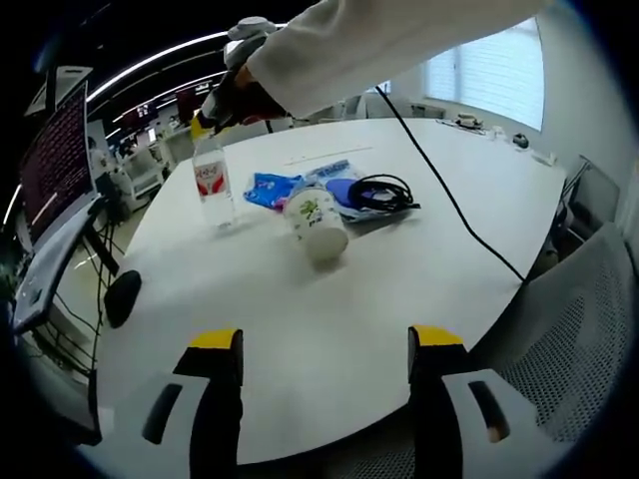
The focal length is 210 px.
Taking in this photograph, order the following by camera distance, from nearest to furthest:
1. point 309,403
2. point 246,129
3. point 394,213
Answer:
point 309,403 → point 394,213 → point 246,129

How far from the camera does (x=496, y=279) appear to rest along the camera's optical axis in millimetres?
203

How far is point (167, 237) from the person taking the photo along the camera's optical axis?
0.340m

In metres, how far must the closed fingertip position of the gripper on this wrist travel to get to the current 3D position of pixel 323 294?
0.098

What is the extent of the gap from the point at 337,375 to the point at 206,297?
18.0 cm

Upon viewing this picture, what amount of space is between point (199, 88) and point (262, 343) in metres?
3.645

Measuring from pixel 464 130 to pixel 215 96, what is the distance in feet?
4.989

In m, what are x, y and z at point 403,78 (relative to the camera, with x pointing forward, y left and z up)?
(2.314, -1.167, 2.371)

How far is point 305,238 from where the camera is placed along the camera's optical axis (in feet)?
0.786

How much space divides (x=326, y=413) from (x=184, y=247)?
32.9 centimetres

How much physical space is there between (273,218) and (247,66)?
9.69 inches

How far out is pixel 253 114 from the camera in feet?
0.749

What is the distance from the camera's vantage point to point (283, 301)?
8.61 inches

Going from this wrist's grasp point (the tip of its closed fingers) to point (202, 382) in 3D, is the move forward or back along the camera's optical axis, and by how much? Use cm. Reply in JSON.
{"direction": "back", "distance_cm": 6.9}

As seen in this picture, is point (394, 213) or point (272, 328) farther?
point (394, 213)

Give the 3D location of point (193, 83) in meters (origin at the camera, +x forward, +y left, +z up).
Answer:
(3.460, 3.353, 3.920)

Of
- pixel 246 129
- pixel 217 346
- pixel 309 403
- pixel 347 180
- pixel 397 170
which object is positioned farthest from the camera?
pixel 246 129

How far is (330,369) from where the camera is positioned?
0.157m

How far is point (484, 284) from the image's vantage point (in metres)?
0.202

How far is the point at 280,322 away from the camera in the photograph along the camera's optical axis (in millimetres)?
198

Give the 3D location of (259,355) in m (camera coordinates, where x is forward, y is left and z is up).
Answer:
(0.169, 0.062, -0.111)

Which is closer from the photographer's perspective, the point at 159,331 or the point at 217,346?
the point at 217,346

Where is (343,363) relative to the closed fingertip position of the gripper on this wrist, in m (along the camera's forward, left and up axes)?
(0.036, -0.019, -0.060)

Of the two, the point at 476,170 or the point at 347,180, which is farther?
the point at 476,170

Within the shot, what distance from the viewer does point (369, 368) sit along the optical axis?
0.505ft

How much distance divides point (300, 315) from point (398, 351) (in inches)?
4.08

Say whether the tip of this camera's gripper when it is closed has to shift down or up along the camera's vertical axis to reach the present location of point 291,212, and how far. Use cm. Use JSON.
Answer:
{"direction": "up", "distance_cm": 8.3}
